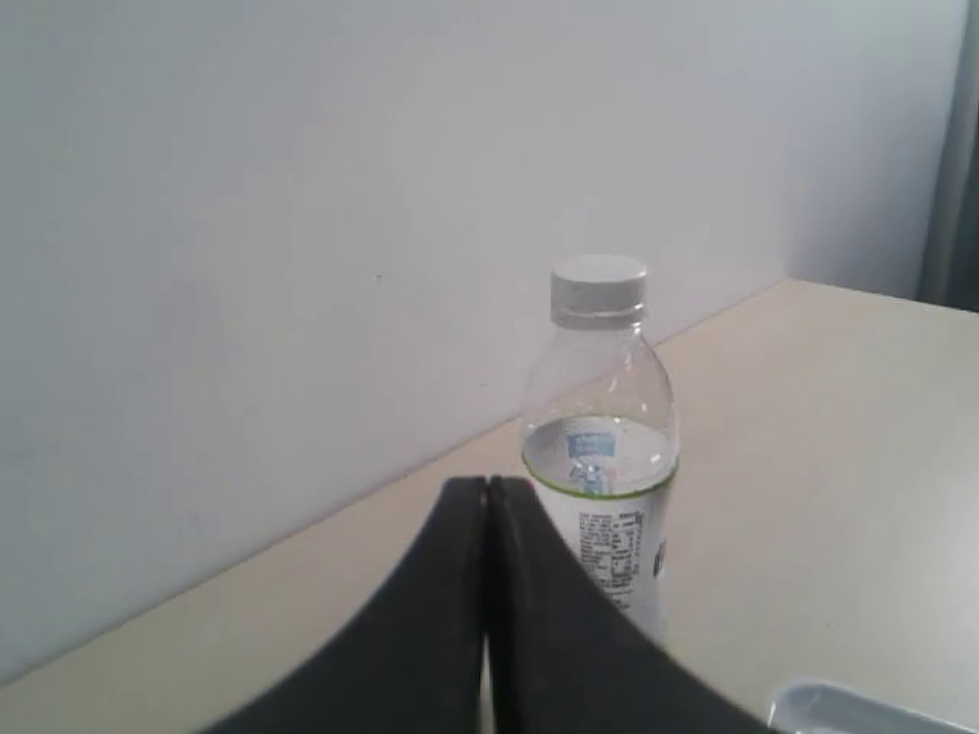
Question: To place the cap at (597, 289) at the bottle, would a person move it down or up in the picture?
Answer: down

Question: Does the cap at (597, 289) span less than 0.083 m in width?
Answer: yes

